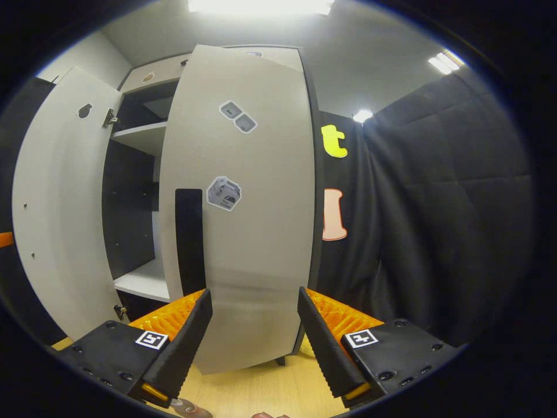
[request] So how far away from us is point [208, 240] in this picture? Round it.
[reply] Somewhere near 29 centimetres.
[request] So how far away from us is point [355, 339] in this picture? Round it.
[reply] Somewhere near 6 centimetres.
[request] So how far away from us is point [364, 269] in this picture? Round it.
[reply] Somewhere near 97 centimetres.
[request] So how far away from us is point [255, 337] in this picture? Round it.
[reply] Somewhere near 32 centimetres.
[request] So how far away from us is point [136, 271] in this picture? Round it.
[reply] Somewhere near 45 centimetres.
